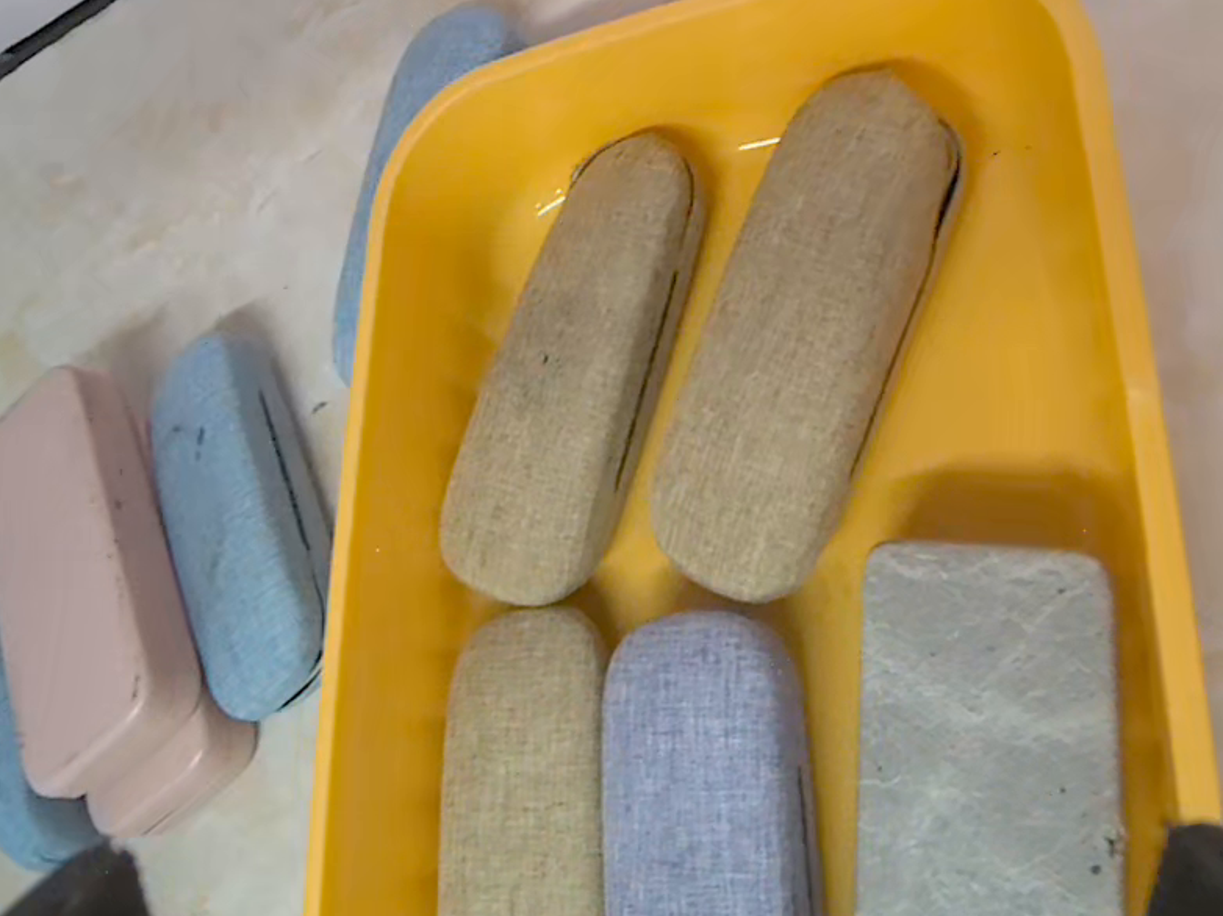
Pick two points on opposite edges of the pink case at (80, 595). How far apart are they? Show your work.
Actual size ≈ 18.7 cm
Edge pixels: (9, 410), (168, 823)
Size in pixels = √((168 − 9)² + (823 − 410)²) = 443 px
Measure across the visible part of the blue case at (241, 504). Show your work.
Actual size ≈ 16.0 cm
Edge pixels: (199, 339), (291, 701)
Size in pixels = √((291 − 199)² + (701 − 339)²) = 374 px
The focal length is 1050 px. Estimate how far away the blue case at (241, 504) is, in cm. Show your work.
Depth = focal length × actual size / size in pixels = 1050 × 16.0 / 374 = 44.9 cm
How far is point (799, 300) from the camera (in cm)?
33.6
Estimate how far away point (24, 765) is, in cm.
41.2
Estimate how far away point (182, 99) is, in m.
0.598
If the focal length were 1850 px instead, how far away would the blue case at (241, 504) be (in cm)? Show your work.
Depth = focal length × actual size / size in pixels = 1850 × 16.0 / 374 = 79.1 cm
